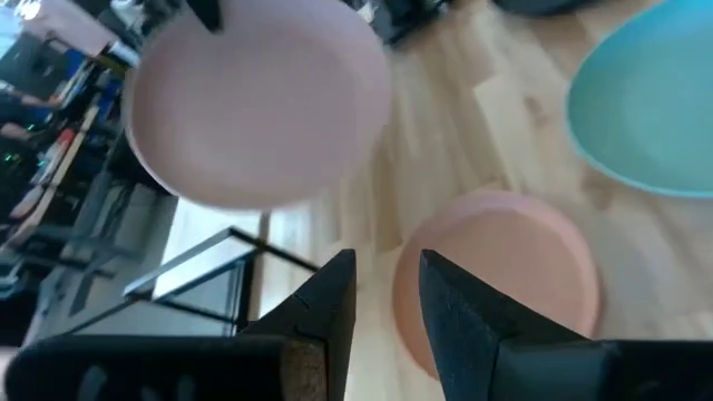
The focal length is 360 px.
(1) A puck slides from the pale teal plate at (640, 100) horizontally toward the left border of the image. Will it go over the image's central vertical line?
Solution: yes
(2) If an object sitting exactly at the photo's centre swapped places with the pink plate at (510, 240), which way would that object move, left or right?
Solution: right
